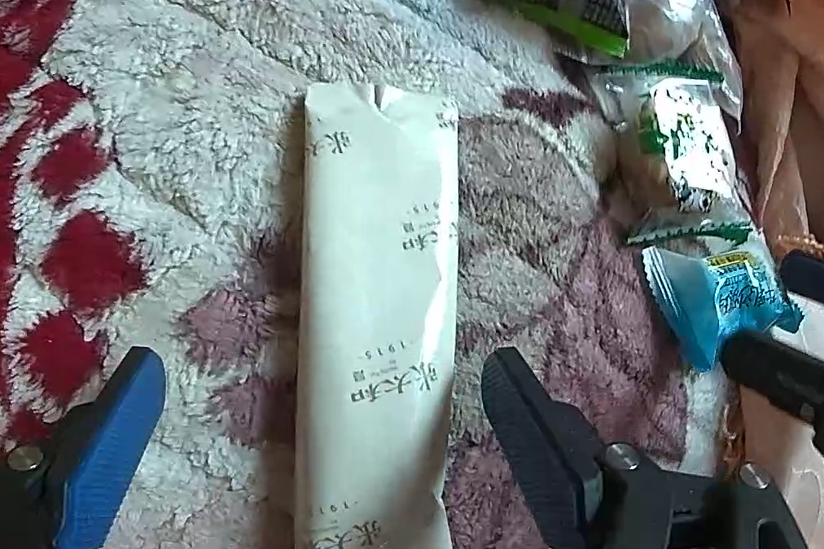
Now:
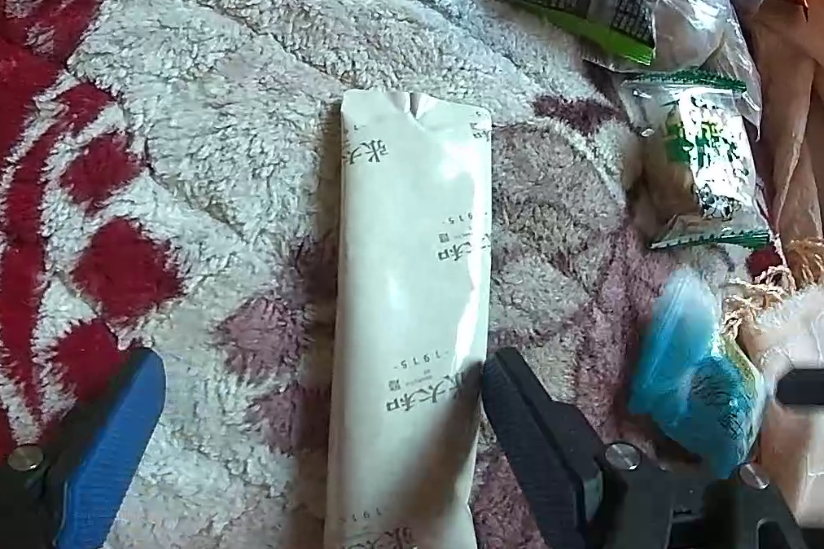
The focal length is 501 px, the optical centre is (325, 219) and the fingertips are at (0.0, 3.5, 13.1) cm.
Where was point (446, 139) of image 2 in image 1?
[411, 130]
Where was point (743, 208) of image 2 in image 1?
[722, 200]
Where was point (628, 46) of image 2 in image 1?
[601, 38]
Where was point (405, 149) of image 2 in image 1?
[370, 140]
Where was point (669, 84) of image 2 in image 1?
[643, 76]
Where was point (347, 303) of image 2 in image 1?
[312, 294]
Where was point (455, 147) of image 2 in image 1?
[421, 137]
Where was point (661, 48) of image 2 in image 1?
[635, 40]
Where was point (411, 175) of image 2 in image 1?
[376, 166]
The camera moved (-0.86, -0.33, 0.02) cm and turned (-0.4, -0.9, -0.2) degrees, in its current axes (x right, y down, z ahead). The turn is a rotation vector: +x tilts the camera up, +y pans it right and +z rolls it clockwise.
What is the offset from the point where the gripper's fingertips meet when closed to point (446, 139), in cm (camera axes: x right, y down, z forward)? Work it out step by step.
In image 1: (411, 130)
Lens distortion: too large to triangulate
Depth ≈ 14.0 cm
Right of the camera = (x − centre x) × depth / focal length = (446 − 325) × 14.0 / 501 = 3.4 cm
Down from the camera = (y − centre y) × depth / focal length = (139 − 219) × 14.0 / 501 = -2.2 cm
Offset = (right, down, depth) − fingertips = (3.4, -2.2, 14.0) − (0.0, 3.5, 13.1) = (3.4, -5.7, 0.9) cm
Is that point where the fingertips would close? no
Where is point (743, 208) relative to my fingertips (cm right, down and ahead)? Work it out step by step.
In image 1: (722, 200)
Lens distortion: too large to triangulate
Depth ≈ 13.6 cm
Right of the camera ≈ 15.3 cm
Down from the camera ≈ -0.4 cm
Offset = (right, down, depth) − fingertips = (15.3, -0.4, 13.6) − (0.0, 3.5, 13.1) = (15.3, -3.9, 0.5) cm
Is that point where the fingertips would close? no
